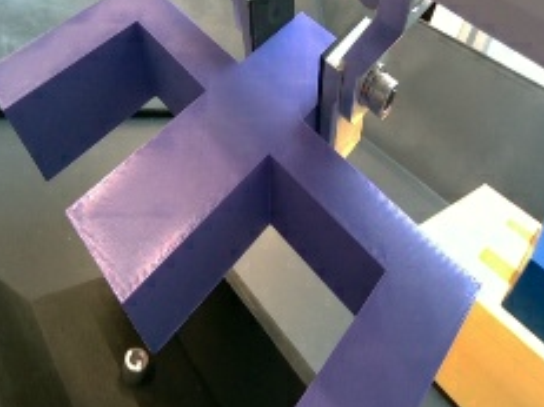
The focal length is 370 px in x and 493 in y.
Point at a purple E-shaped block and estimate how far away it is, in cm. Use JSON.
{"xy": [241, 158], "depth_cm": 11.1}
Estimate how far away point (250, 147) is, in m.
0.113
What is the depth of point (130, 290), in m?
0.092
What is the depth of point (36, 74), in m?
0.127
